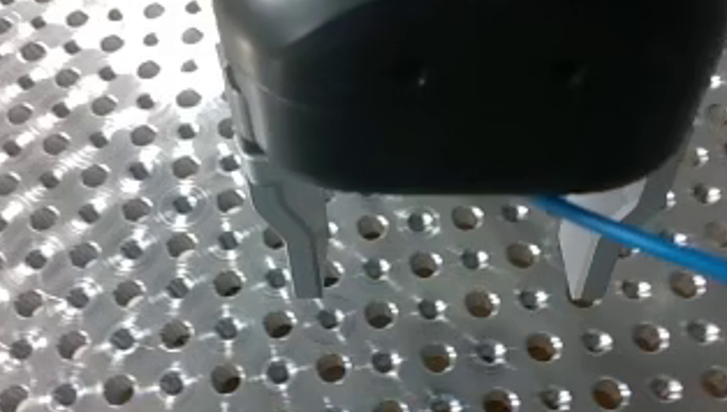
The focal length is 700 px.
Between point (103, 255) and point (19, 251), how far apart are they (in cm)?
2.6

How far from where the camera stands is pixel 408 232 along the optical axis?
20.7 centimetres

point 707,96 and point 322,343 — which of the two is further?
point 707,96

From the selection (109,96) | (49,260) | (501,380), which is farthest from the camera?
(109,96)

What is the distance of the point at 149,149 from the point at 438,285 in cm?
10.5

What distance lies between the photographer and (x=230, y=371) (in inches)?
7.57

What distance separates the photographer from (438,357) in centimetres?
18.9

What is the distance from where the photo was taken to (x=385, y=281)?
0.656ft

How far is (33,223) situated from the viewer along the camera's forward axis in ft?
0.728

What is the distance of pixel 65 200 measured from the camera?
0.736 ft

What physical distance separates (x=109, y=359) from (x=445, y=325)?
0.092m

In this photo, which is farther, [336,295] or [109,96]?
[109,96]

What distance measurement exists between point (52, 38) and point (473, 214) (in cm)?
16.6

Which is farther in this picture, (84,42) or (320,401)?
(84,42)

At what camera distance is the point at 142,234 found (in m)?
0.215

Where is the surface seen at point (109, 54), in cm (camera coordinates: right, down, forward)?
(-8.9, -5.3, 25.6)

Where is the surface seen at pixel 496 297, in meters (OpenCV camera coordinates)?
(0.037, 0.026, 0.194)

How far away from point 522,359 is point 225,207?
0.101 meters

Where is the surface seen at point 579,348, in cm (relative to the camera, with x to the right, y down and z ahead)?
(5.8, 3.8, 18.4)

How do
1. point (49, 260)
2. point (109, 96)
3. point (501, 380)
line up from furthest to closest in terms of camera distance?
point (109, 96)
point (49, 260)
point (501, 380)

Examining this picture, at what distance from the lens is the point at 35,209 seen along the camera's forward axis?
0.734 ft

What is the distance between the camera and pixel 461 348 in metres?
0.187

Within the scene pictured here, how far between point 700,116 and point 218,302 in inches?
6.25
